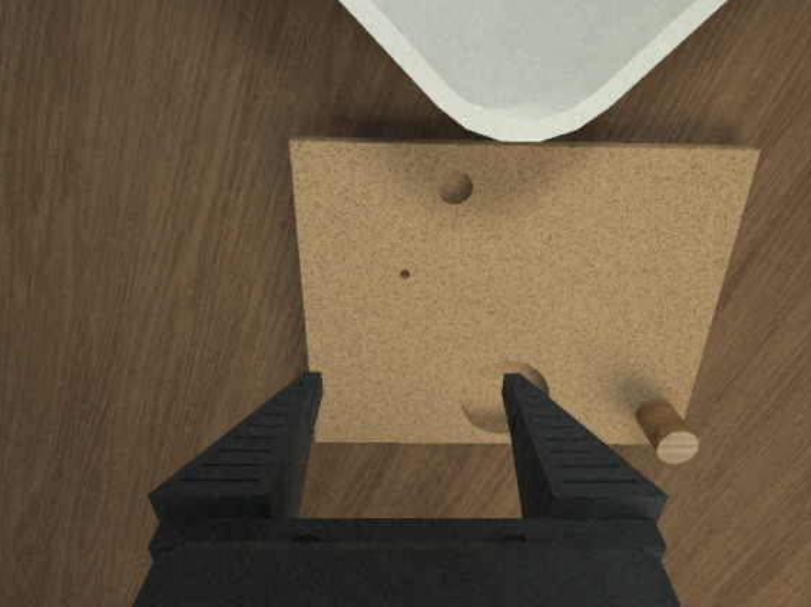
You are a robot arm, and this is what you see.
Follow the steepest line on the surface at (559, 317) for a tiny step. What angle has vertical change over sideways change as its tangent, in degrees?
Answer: 0 degrees
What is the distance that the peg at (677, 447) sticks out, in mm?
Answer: 23 mm
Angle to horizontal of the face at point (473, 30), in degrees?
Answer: 0 degrees
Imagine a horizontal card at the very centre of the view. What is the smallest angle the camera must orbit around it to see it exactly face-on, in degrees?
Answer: 27 degrees
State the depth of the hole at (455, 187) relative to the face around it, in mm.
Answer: 3 mm
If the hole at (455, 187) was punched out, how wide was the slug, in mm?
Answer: 14 mm
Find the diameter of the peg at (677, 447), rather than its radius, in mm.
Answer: 19 mm
